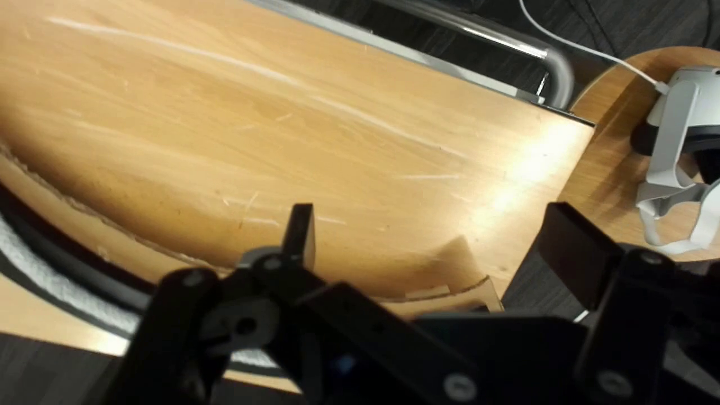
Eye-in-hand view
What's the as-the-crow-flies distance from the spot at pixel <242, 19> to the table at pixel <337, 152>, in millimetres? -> 154 millimetres
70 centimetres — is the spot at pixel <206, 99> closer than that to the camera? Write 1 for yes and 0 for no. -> 1
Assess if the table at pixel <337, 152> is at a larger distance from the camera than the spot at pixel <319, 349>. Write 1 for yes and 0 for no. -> 1
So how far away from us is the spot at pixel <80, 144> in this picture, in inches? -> 16.5 inches
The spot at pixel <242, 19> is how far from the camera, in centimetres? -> 38.1 centimetres
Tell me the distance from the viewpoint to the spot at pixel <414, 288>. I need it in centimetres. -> 50.7 centimetres
